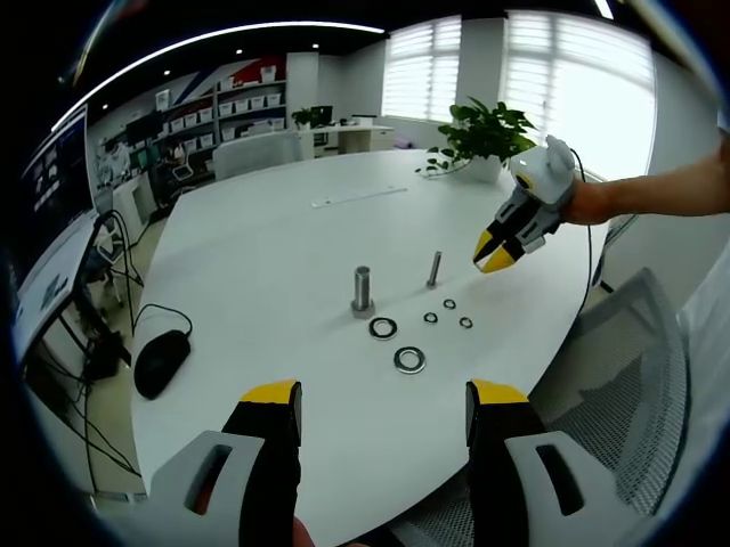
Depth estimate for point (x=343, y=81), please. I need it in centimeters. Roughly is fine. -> 385
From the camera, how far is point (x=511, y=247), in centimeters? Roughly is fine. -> 28
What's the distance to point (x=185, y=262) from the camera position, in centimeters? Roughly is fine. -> 39
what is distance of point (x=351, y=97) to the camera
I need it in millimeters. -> 3893
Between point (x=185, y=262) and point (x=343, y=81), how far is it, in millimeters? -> 5431
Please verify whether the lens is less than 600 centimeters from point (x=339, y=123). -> Yes
